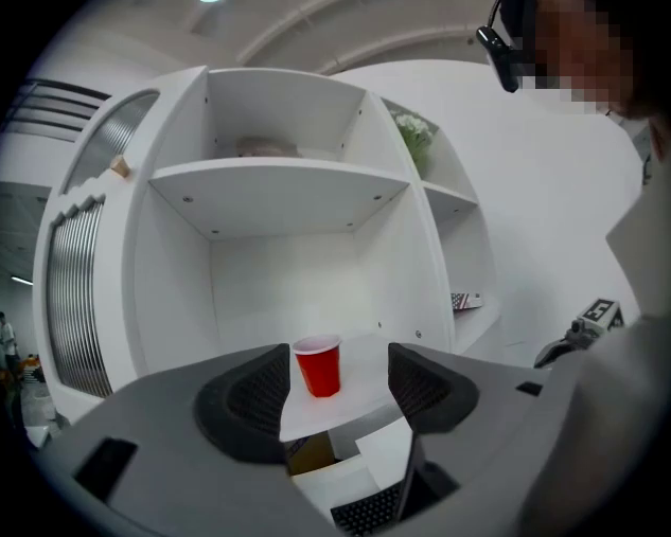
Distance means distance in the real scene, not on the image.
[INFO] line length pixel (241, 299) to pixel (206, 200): 23.4cm
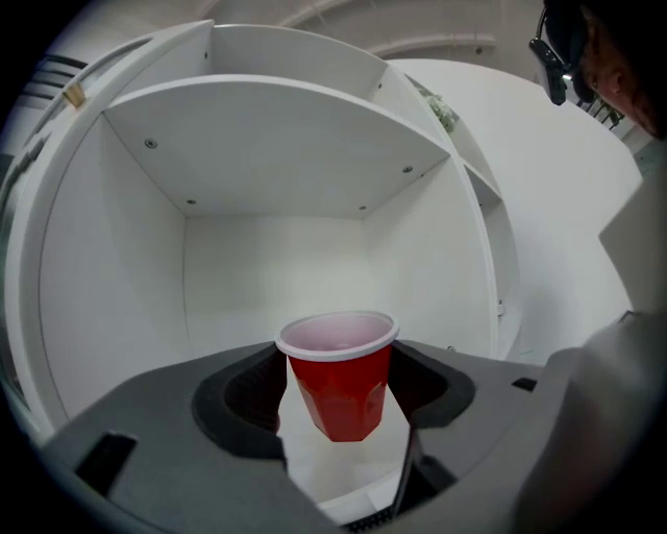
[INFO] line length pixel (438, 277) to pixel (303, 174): 24.0cm
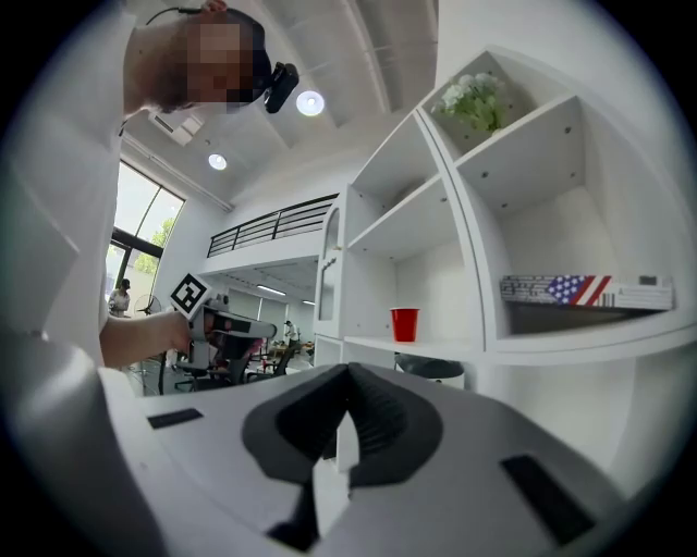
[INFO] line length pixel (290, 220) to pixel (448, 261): 333.4cm
